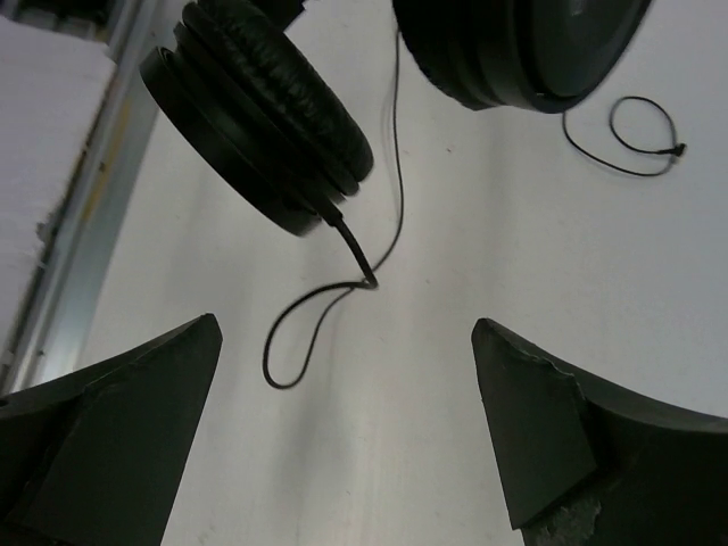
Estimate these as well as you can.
Q1. which is deeper point (104, 338) or point (104, 394)
Reply in plain English.
A1. Point (104, 338) is deeper.

Q2. Depth estimate for point (507, 82), please. Reply in plain English.
A2. That's 3.8 inches.

Q3. Tell me which of point (189, 480) and point (518, 134) sits nearer to the lens. Reply in plain English.
A3. Point (189, 480), I think.

Q4. What's the straight distance from point (518, 134) over to point (189, 480)? Reply in plain English.
A4. Roughly 15.3 inches in a straight line.

Q5. How far do you reckon point (104, 394) is from point (648, 303)? Reply in plain English.
A5. 16.5 inches

